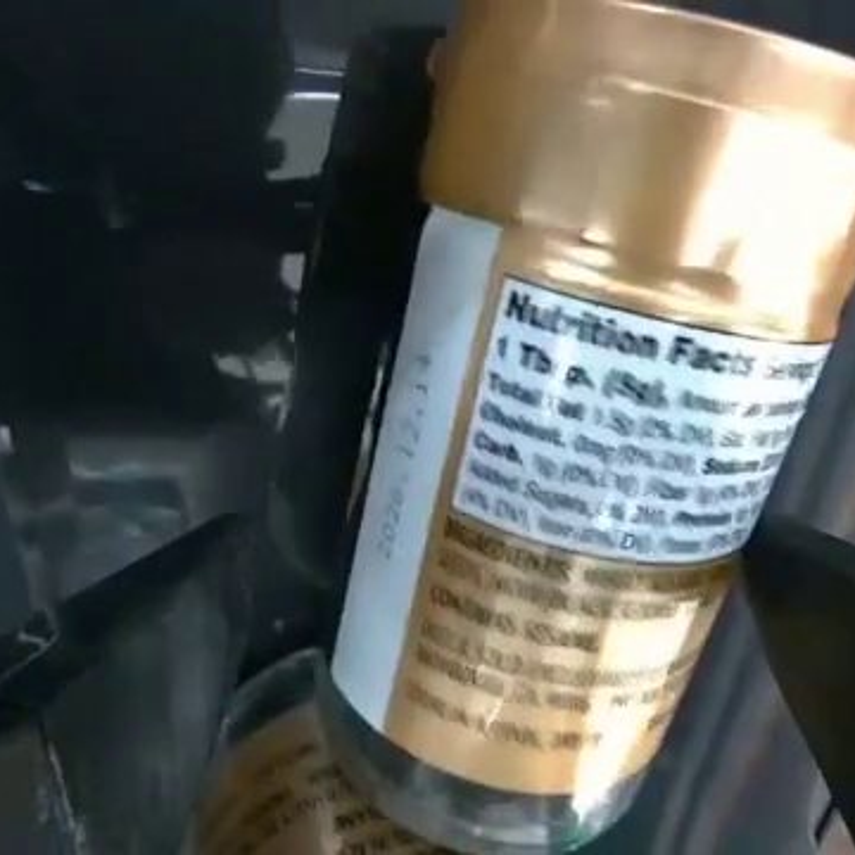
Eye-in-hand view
Give me the side offset to the labelled jar at (670, 153), measured from the fingertips. [cm] Return JSON. Use signs: + is right.

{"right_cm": 1.1}

In the gripper's frame of reference, is the labelled jar at (670, 153) up or down from the jaws' axis, and how much? [cm] Return JSON. Positive means up.

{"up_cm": 5.4}

what is distance of the labelled jar at (670, 153) to the camera
[cm] Return JSON.

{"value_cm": 7.2}

